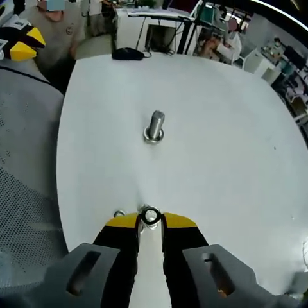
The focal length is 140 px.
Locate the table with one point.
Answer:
[238,147]

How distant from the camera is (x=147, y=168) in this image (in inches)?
9.24

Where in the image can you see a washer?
[150, 215]

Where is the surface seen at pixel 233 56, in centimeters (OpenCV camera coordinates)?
(132.7, -158.1, 150.3)

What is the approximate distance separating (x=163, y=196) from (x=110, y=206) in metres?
0.090

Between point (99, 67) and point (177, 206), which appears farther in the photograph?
point (99, 67)

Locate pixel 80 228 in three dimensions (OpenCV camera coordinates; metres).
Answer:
(-0.114, 0.119, 0.171)

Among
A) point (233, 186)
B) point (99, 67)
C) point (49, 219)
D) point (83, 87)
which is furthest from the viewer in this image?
point (99, 67)

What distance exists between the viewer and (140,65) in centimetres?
38.2

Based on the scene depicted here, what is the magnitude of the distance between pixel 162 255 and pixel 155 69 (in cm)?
48.5

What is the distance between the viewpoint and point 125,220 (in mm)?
93

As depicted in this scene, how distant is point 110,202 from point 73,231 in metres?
0.084

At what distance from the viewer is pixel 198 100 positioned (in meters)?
0.342

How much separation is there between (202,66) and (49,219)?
0.689 meters

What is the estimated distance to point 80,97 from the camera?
0.283 metres

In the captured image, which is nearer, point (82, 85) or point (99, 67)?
point (82, 85)

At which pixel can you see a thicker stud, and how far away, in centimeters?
(154, 124), 20.8 centimeters

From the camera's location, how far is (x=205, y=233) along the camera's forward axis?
0.659ft

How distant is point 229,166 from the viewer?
268mm

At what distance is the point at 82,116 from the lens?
26.0cm
